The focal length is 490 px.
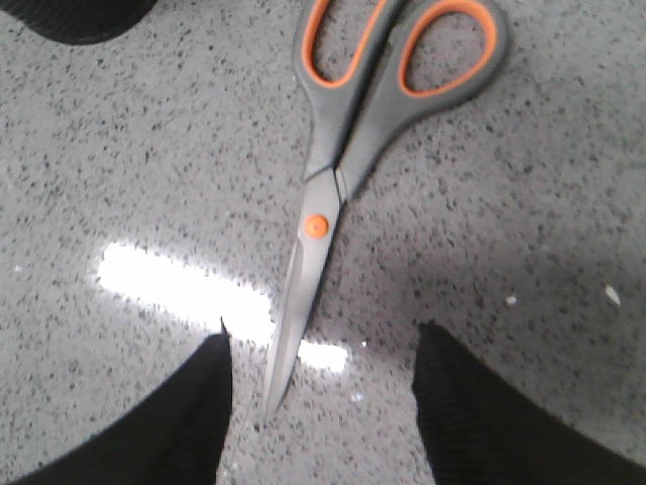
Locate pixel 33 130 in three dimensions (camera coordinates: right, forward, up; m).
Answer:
(-0.130, 0.222, 0.045)

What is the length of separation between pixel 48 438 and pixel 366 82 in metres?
0.205

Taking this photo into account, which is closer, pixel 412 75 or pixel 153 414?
pixel 153 414

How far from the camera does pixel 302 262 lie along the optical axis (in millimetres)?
205

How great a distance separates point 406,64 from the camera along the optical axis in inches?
7.77

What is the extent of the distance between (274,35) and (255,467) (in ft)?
0.597

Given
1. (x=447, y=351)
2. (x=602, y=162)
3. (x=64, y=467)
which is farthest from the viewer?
(x=602, y=162)

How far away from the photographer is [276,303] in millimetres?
209

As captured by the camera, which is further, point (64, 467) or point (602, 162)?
point (602, 162)

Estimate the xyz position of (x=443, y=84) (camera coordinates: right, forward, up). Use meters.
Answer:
(0.048, 0.203, 0.060)

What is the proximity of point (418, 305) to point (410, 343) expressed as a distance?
0.016 m

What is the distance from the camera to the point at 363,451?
0.205 meters

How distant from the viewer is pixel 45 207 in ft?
0.724

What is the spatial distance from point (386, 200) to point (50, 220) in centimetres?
14.8

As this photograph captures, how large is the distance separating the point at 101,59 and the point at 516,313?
20.7 cm

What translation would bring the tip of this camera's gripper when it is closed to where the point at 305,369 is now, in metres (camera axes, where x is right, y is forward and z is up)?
(-0.010, 0.090, -0.026)

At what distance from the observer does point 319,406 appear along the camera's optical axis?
8.14 inches

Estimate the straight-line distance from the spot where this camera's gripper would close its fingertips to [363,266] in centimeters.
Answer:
9.2

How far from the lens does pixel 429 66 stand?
20.3cm

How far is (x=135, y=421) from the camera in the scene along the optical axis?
78 millimetres

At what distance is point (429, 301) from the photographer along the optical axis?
0.666 feet

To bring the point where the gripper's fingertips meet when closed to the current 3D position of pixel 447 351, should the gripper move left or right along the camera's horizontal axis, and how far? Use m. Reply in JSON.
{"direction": "right", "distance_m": 0.024}

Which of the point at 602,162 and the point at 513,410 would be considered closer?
the point at 513,410

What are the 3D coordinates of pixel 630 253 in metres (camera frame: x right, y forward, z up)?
(0.119, 0.195, -0.008)

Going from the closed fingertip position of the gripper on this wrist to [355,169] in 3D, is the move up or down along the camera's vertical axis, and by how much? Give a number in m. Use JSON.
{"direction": "up", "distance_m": 0.057}

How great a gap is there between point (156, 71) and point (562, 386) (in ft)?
0.699

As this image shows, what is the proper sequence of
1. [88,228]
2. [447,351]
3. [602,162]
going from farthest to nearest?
[88,228] > [602,162] > [447,351]
